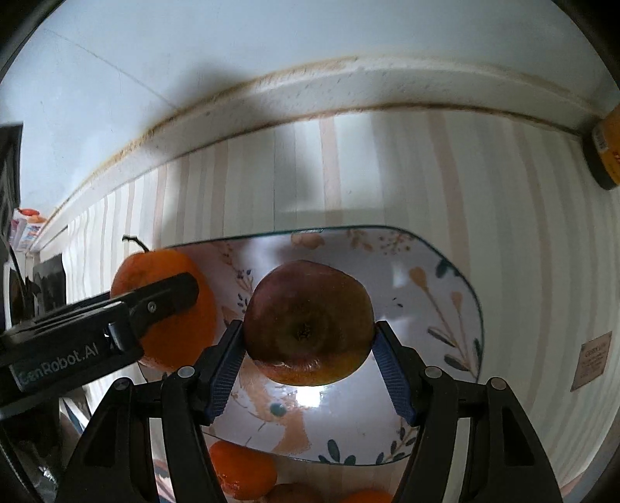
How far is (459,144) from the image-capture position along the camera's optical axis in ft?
0.433

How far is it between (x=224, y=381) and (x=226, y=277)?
0.096 m

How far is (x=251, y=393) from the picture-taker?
15.9 cm

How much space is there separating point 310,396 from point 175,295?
109 mm

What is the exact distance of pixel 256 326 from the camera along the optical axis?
93 millimetres

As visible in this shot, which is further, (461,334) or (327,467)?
(327,467)

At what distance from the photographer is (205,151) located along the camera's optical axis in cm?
19.0

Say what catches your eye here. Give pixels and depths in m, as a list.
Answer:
- flower-patterned plate [446,294]: 0.115 m
- dark red apple [308,323]: 0.088 m

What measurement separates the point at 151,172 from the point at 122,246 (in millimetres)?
94

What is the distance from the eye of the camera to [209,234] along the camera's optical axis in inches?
7.22

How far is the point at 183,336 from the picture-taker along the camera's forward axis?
0.113m

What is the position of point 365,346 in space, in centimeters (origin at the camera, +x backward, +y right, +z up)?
(-9.5, 2.4, -3.5)

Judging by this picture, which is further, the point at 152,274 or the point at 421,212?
the point at 421,212

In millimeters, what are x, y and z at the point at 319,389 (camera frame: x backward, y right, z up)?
(-145, 8, -85)

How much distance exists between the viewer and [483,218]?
12.7 cm

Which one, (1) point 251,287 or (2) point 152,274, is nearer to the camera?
(2) point 152,274

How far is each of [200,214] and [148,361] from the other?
0.126 meters

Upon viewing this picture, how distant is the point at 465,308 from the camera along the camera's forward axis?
0.354 feet
